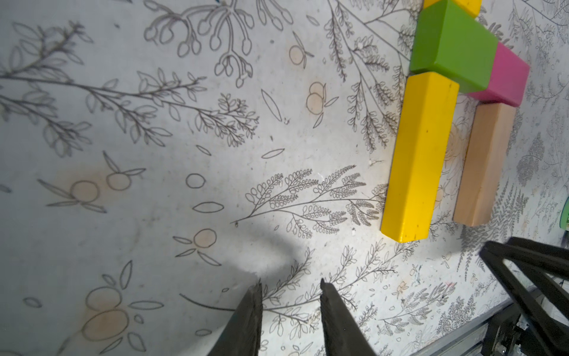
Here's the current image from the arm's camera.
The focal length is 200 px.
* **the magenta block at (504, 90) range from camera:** 5.6 inches
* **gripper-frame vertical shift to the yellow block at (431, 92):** up by 3.1 inches
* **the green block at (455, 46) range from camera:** 4.2 inches
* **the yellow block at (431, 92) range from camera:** 4.2 inches
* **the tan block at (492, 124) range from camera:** 5.8 inches
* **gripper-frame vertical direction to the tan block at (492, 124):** up
